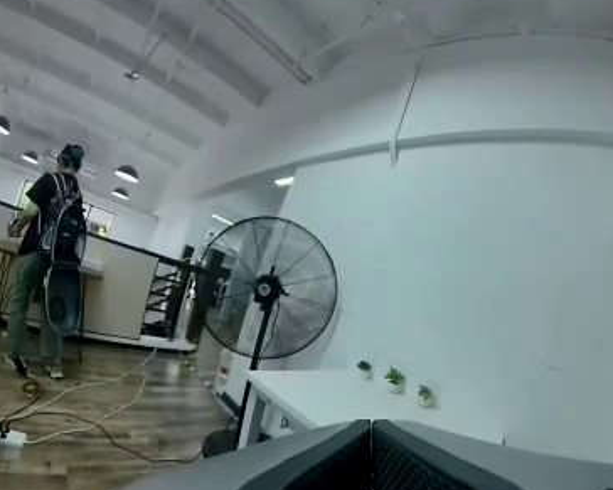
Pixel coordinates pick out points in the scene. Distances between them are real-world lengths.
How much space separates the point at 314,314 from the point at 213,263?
1841 mm

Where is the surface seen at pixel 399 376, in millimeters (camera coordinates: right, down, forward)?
(384, 552, 925)

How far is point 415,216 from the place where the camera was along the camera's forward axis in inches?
48.39

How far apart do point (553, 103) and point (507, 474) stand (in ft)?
5.18

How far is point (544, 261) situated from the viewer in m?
0.71

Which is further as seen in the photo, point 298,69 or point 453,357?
point 298,69

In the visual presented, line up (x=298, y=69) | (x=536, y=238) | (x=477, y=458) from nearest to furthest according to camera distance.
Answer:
(x=477, y=458) < (x=536, y=238) < (x=298, y=69)

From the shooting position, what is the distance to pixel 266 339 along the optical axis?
1.41 metres

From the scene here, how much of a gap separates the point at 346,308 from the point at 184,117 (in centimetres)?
457.4

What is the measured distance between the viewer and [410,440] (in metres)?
0.07

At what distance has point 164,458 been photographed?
40.11 inches

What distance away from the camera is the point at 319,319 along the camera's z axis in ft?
4.31

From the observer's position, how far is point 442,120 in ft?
4.20

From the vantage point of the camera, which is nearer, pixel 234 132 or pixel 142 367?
pixel 142 367

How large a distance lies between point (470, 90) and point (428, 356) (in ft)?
4.92

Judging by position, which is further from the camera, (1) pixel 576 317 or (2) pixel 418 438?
(1) pixel 576 317

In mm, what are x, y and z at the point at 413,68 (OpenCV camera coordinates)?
(699, -1330, 1634)

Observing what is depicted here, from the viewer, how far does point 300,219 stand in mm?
1926

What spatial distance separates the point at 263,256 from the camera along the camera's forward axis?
4.686 feet

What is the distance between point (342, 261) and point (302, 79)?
91.28 inches

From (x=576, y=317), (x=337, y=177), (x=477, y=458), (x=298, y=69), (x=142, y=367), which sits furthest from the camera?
(x=298, y=69)

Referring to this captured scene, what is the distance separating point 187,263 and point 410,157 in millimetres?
2492

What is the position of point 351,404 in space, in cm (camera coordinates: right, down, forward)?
(12.8, 51.4, 70.7)
